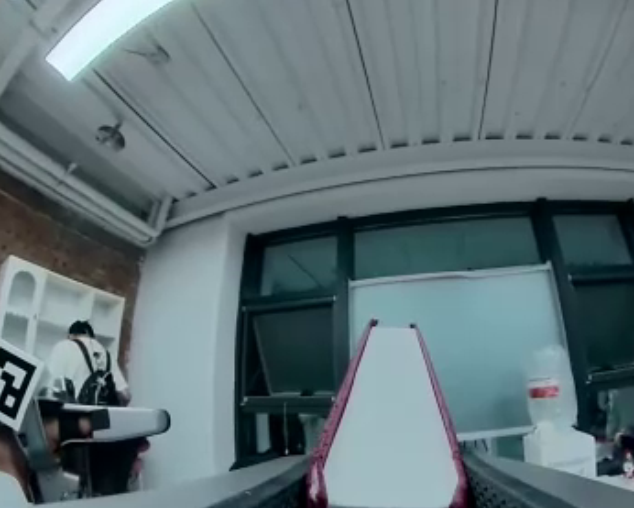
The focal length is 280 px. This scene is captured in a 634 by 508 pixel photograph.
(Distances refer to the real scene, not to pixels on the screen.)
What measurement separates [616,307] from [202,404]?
3.269m

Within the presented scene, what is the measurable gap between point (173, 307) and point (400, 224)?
204.0 cm

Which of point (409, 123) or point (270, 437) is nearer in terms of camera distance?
point (409, 123)

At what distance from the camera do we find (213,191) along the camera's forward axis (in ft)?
8.515

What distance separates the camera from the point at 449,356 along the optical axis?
1657mm

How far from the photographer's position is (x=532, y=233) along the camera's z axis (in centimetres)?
183.4

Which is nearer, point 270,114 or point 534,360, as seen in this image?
point 534,360

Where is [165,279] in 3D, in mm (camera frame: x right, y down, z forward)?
(-1385, 186, 2551)

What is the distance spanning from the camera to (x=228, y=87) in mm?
1714

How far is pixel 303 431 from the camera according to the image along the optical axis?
75.81 inches

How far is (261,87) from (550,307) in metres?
2.418

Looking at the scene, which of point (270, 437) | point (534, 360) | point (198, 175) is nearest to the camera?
point (534, 360)

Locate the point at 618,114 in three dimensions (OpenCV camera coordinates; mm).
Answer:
(1937, -1152, 1184)

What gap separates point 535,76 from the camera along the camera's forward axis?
125.2cm

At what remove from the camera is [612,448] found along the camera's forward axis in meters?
0.977

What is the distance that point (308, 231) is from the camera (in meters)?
2.543

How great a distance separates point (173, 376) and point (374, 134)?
7.775 ft
